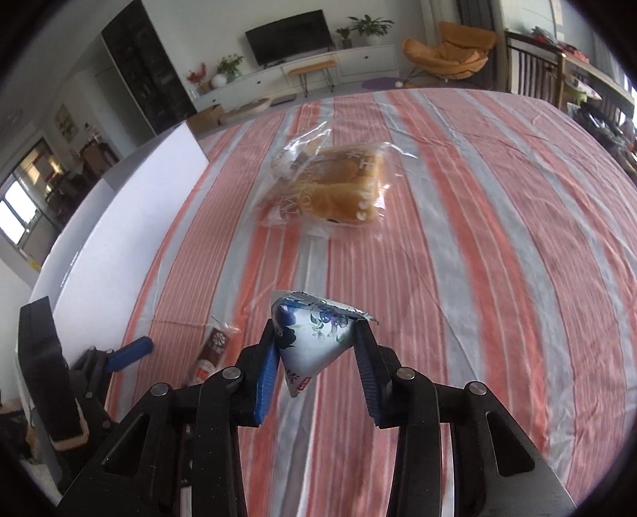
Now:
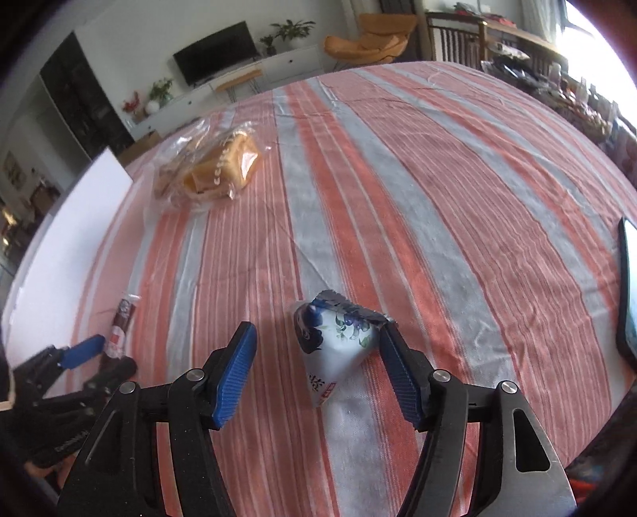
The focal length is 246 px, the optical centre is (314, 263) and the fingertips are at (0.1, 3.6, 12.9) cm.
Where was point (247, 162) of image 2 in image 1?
[384, 193]
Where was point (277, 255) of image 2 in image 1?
[423, 322]
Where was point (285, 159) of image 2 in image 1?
[417, 196]
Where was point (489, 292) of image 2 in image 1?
[576, 386]
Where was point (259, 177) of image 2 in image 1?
[390, 211]
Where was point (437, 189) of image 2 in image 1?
[558, 276]
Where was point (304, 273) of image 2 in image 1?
[450, 348]
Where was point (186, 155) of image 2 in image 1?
[305, 163]
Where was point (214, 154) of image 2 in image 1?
[349, 175]
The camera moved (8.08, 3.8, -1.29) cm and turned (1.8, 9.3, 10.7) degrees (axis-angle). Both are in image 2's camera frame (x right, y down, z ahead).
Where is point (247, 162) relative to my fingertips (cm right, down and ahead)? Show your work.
Match in image 1: (384, 193)
Lens distortion: too large to triangulate
Estimated depth ≈ 21.8 cm
Right of the camera ≈ -6.6 cm
Down from the camera ≈ -9.8 cm
Offset = (right, down, depth) - fingertips = (-6.6, -9.8, 21.8) - (0.1, 3.6, 12.9) = (-6.7, -13.4, 8.9) cm
Between the fingers? no
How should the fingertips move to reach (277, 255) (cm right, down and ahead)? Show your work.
Match in image 1: (423, 322)
Lens distortion: too large to triangulate
Estimated depth ≈ 17.2 cm
Right of the camera = (x - centre x) × depth / focal length = (277 - 314) × 17.2 / 246 = -2.6 cm
Down from the camera = (y - centre y) × depth / focal length = (255 - 263) × 17.2 / 246 = -0.6 cm
Offset = (right, down, depth) - fingertips = (-2.6, -0.6, 17.2) - (0.1, 3.6, 12.9) = (-2.7, -4.2, 4.3) cm
Between the fingers? no
